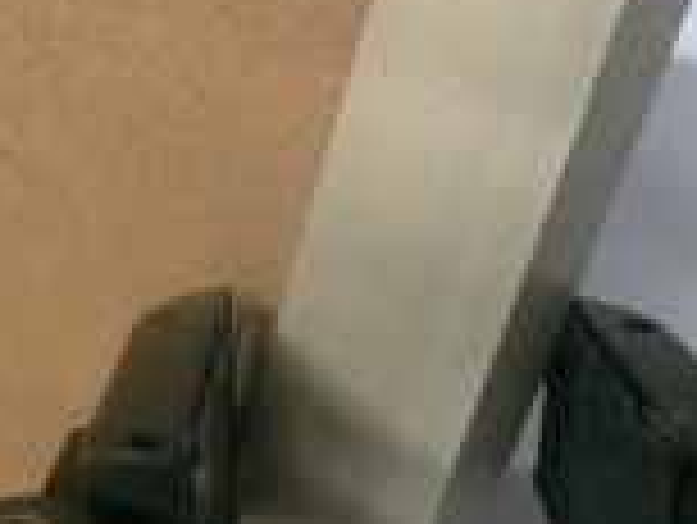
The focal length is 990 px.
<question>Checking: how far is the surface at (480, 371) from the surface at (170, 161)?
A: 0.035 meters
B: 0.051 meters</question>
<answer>B: 0.051 meters</answer>
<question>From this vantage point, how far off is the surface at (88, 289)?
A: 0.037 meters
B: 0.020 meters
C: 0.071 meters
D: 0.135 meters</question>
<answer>D: 0.135 meters</answer>
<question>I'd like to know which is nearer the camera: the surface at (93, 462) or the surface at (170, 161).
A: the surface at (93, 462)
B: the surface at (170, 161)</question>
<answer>A: the surface at (93, 462)</answer>
